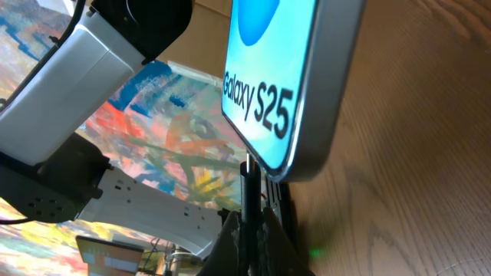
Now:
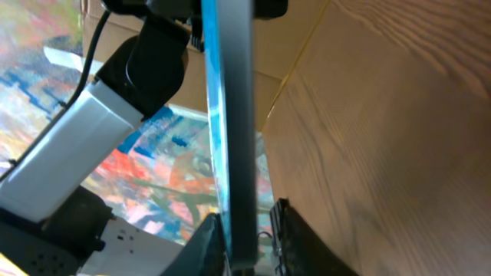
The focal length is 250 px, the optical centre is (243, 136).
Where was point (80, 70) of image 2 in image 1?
[72, 15]
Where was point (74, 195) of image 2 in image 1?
[70, 142]
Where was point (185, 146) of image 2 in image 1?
[182, 106]
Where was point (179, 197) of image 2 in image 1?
[174, 158]
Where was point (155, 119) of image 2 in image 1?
[153, 76]
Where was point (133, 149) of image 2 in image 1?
[129, 107]
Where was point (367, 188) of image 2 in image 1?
[368, 154]
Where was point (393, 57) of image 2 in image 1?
[412, 19]
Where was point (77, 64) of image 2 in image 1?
[69, 10]
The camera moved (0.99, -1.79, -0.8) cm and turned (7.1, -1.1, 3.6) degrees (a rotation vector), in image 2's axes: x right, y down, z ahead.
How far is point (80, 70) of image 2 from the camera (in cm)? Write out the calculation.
Same point in image 1: (72, 15)
Lens distortion: small
With the camera's turn undone = (72, 15) rotated by (-7.1, 1.1, -3.6) degrees = (81, 62)
Parallax in y = 62 - 70 = -8 px, too small to triangulate
Estimated depth ~ 76.2 cm
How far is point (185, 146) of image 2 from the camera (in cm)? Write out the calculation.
Same point in image 1: (182, 106)
Lens distortion: small
With the camera's turn undone = (182, 106) rotated by (-7.1, 1.1, -3.6) degrees = (187, 141)
Parallax in y = 141 - 146 = -5 px, too small to triangulate
Estimated depth ~ 93.9 cm
